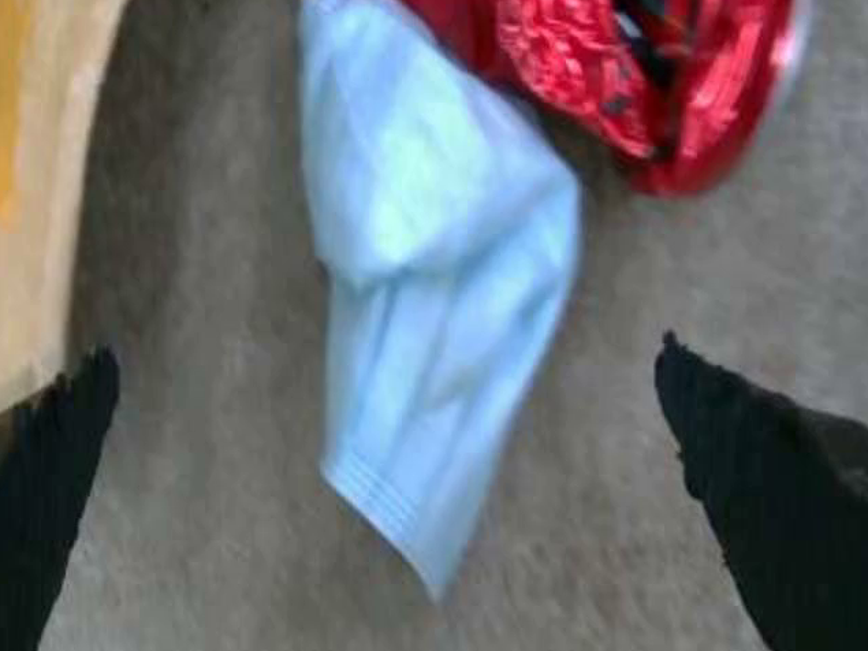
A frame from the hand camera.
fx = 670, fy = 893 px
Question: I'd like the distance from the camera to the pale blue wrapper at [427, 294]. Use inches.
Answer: 6.2 in

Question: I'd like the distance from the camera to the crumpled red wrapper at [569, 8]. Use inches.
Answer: 6.3 in

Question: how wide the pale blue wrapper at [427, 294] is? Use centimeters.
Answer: 6.4 cm

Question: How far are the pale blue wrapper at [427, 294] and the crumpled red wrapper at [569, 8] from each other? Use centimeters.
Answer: 6.3 cm

